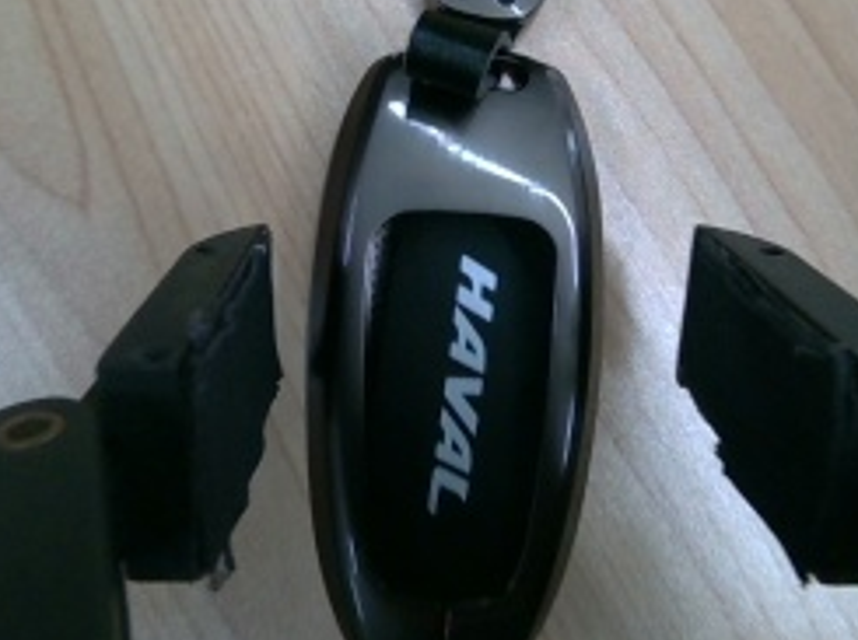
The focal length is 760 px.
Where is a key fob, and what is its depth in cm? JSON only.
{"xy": [457, 323], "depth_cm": 10.6}
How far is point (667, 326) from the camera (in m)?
0.122
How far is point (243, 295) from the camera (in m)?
0.082
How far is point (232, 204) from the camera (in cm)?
12.2
